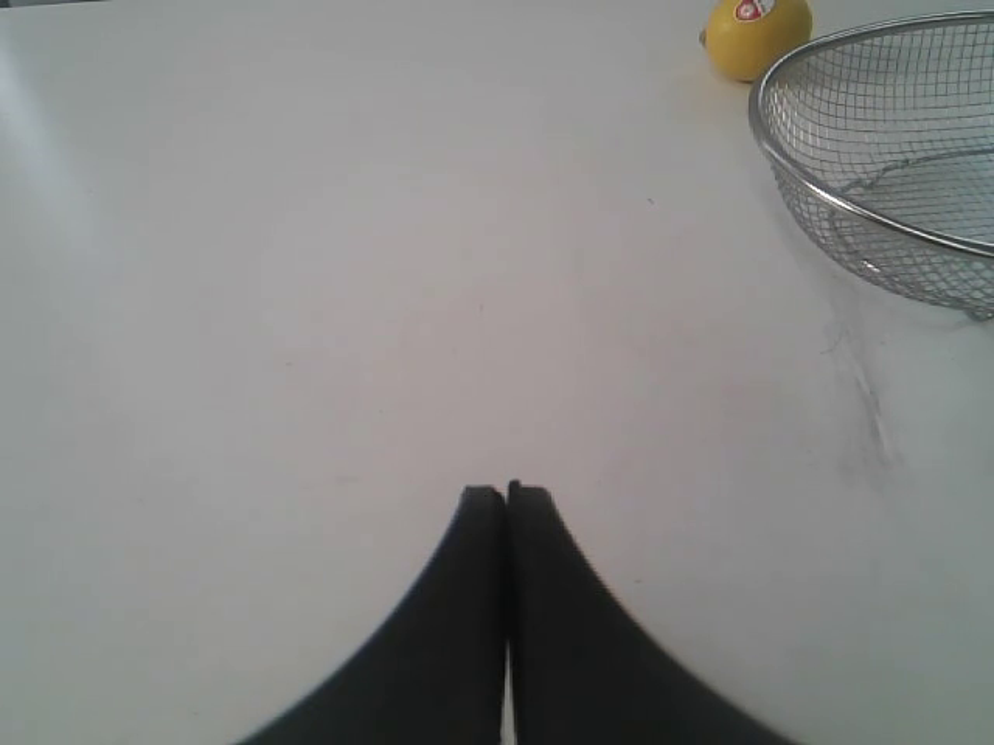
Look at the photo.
For a person standing where the camera is and facing the same way, which hand, right or left, is nearer to the basket seen at (872, 120)?
right
Would pushing the lemon seen at (747, 34) toward the gripper mean moving it leftward in the camera's view?
yes
If the photo were rotated a quarter turn counterclockwise, would the basket seen at (872, 120) end up nearer the bottom or top?
top
If air were blown at the lemon seen at (747, 34) from the photo's middle outward, which way would the lemon seen at (747, 34) be pushed, left or right?
right
